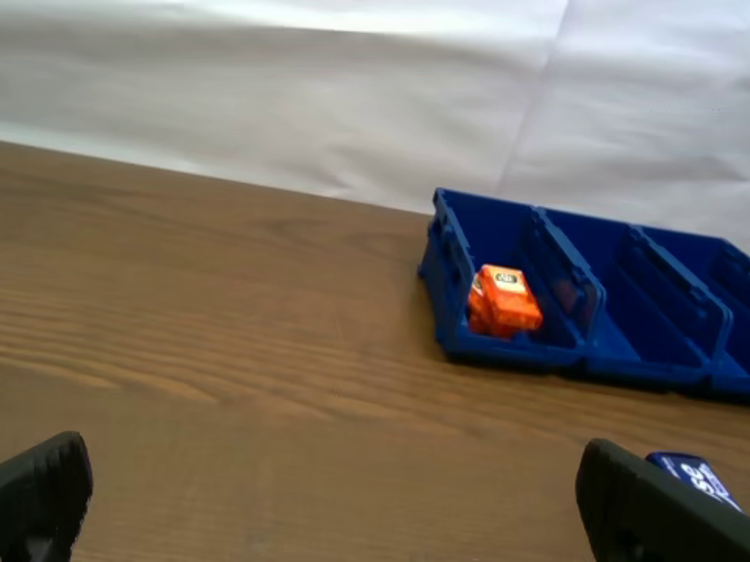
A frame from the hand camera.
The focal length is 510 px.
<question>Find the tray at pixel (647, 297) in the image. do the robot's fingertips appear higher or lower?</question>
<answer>Lower</answer>
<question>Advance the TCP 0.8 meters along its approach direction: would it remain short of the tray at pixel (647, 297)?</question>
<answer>Nope</answer>
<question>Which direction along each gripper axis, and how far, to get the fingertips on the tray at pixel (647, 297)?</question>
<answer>263 millimeters right, 135 millimeters down, 335 millimeters forward</answer>
